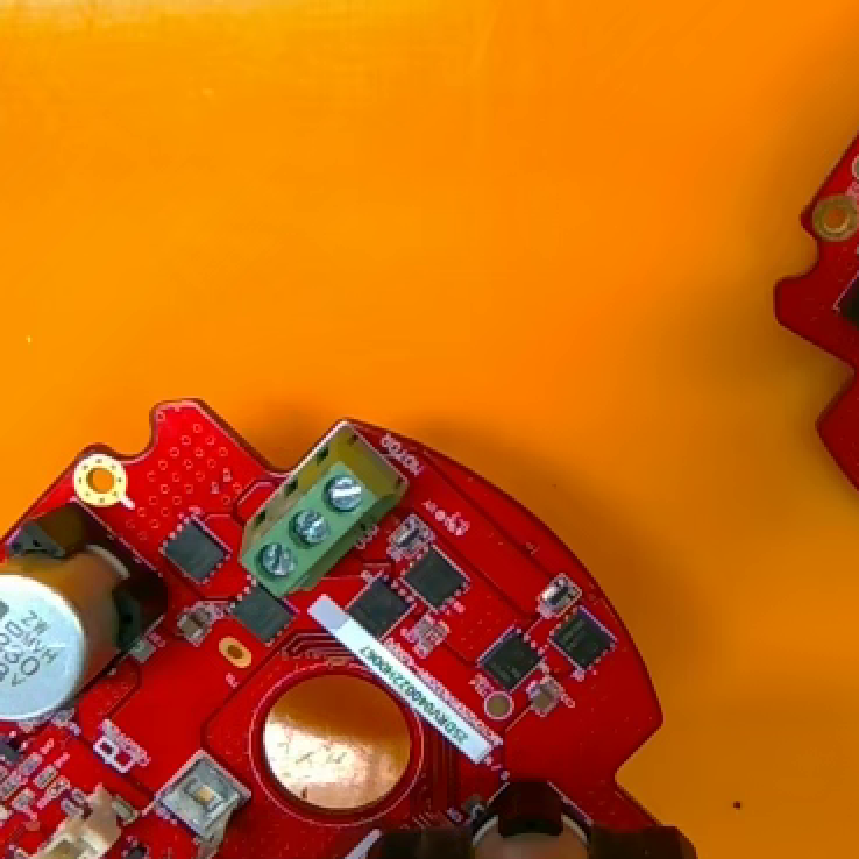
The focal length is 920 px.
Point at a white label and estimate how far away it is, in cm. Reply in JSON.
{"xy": [401, 676], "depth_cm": 10.7}
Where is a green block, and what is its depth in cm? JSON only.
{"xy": [308, 524], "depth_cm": 9.8}
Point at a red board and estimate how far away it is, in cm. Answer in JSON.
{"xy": [469, 634], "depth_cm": 10.7}
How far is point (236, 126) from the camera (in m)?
0.113
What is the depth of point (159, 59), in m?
0.111
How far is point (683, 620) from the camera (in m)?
0.136
